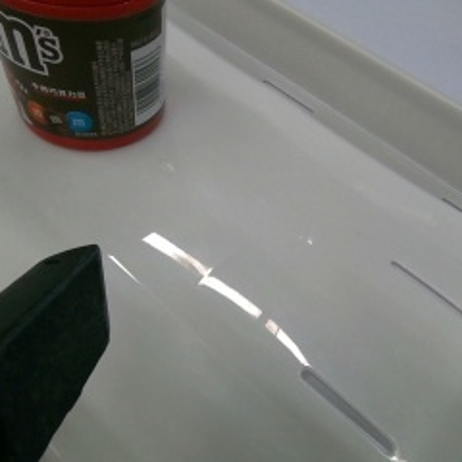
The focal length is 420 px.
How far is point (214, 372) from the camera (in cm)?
13.9
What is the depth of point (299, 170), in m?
0.204
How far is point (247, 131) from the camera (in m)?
0.213
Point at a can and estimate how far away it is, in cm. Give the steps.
Pixel: (85, 74)
Endpoints: (6, 75), (160, 75)
Span in the image = 160 - 6 = 154 px
Physical span ~ 5.8 cm
Depth = focal length * physical span / span in the image = 420 * 5.8 / 154 = 15.8 cm
